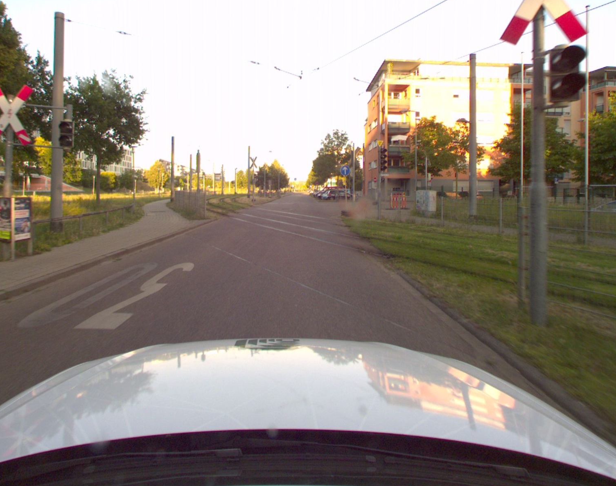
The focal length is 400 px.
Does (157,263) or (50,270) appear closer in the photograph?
(50,270)

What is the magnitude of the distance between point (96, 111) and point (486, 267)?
2676 centimetres

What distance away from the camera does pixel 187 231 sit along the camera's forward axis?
1416 cm

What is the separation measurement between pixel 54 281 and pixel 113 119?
2408cm

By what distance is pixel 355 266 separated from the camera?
8041 mm

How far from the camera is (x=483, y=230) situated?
14.8 meters

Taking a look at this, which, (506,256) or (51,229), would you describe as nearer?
(506,256)

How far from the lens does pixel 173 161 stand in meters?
36.1

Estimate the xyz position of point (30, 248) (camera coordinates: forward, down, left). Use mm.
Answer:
(8240, 156, 6186)

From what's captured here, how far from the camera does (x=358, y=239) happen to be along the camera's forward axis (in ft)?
40.2

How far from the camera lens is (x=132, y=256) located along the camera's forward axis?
29.3 ft

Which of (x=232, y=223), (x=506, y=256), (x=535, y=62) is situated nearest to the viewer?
(x=535, y=62)

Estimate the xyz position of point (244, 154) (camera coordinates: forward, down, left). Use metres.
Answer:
(55.78, -12.71, 9.41)

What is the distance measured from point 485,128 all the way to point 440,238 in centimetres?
4387

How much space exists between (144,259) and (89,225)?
18.5ft

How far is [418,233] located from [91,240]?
33.8 ft

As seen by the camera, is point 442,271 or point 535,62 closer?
point 535,62

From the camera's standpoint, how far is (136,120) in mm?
28056

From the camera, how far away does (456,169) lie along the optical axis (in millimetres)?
25675

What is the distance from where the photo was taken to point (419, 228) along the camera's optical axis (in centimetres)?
1569

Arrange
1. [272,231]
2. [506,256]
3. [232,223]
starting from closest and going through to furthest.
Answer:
[506,256] < [272,231] < [232,223]

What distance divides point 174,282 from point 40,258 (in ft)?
11.4

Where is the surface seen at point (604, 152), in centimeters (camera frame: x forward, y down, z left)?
(2932, -631, -2015)
